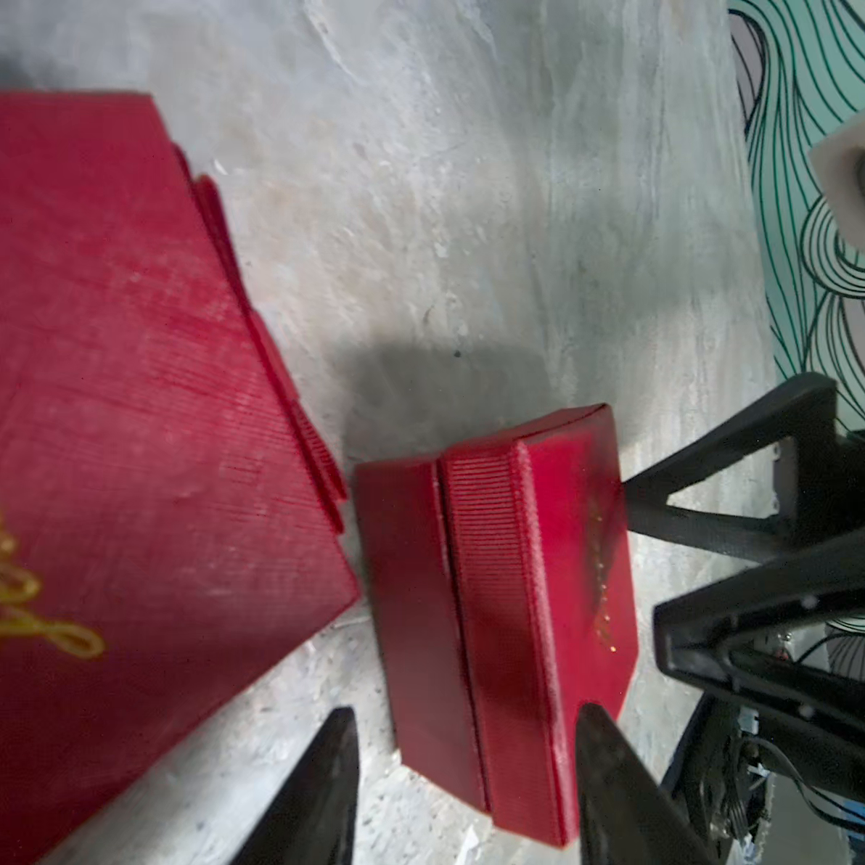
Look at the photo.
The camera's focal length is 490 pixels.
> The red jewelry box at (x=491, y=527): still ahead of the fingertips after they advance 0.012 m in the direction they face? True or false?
True.
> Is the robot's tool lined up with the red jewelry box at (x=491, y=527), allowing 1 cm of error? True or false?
False.
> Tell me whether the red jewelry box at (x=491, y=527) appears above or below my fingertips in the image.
Above.
